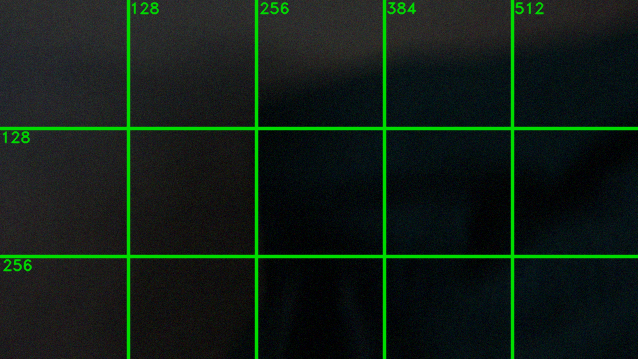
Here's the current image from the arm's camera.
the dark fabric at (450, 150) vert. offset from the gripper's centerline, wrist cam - 1.0 inches up
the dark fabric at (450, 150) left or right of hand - right
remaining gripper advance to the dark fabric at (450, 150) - 2.1 inches
